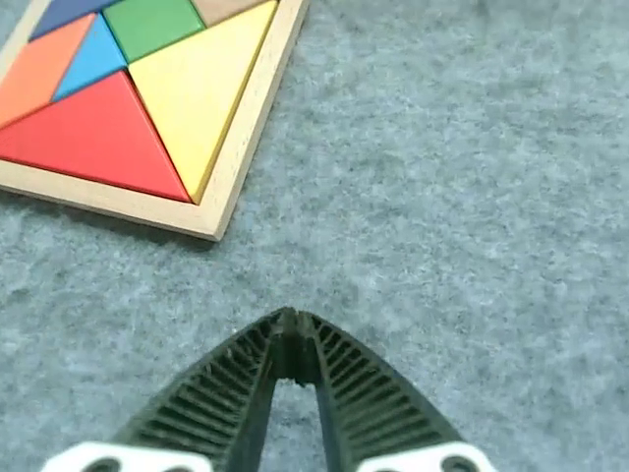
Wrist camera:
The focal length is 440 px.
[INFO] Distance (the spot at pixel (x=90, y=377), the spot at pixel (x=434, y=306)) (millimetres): 119
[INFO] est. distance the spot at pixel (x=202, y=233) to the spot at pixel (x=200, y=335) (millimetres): 36
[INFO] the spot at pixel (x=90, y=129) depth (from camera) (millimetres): 173
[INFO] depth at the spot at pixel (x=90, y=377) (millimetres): 151
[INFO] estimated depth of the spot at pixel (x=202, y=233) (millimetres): 158
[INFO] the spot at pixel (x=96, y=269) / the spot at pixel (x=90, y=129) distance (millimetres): 55
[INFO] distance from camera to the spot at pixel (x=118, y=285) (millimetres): 161
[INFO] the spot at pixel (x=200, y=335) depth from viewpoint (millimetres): 153
